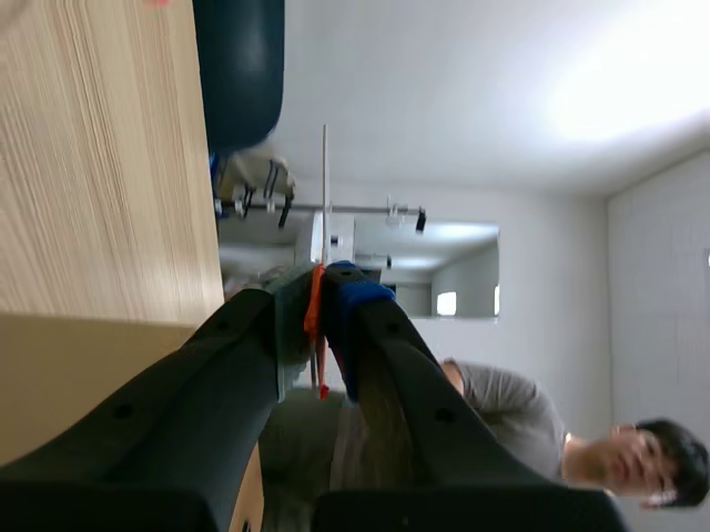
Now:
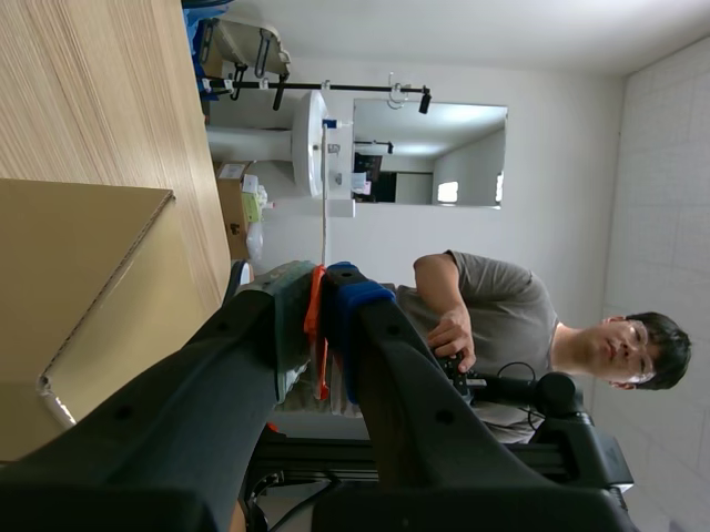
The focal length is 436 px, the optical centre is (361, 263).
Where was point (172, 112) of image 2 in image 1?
[191, 235]
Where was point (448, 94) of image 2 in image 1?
[443, 214]
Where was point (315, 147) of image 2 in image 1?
[317, 260]
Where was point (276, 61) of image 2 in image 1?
[283, 184]
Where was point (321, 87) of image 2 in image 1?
[323, 207]
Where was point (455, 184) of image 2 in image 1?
[453, 294]
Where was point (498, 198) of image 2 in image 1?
[496, 310]
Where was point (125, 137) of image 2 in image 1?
[149, 258]
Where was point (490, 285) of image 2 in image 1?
[496, 399]
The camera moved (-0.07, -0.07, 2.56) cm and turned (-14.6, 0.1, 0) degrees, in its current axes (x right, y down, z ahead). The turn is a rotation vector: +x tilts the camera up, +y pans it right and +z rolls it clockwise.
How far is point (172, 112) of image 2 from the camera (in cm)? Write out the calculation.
In image 1: (191, 235)
Lens distortion: small
Corrected for the turn = (191, 235) rotated by (14.6, -0.1, 0) degrees = (181, 119)
Parallax in x = 181 − 172 = 9 px, too small to triangulate
Depth ≈ 42.0 cm
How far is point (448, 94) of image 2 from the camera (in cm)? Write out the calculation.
In image 1: (443, 214)
Lens distortion: small
Corrected for the turn = (443, 214) rotated by (14.6, -0.1, 0) degrees = (447, 96)
Parallax in y = 96 − 94 = 2 px, too small to triangulate
Depth ≈ 240.7 cm
